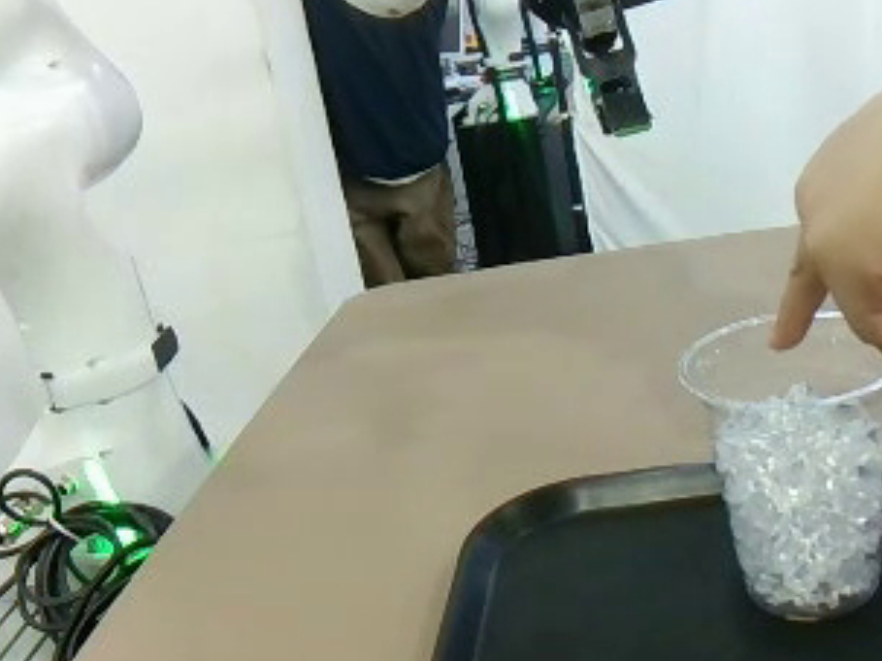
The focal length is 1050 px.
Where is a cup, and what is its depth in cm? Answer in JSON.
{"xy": [801, 444], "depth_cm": 37.9}
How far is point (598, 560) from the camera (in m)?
0.487
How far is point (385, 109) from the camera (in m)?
2.088
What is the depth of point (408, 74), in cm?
208.5
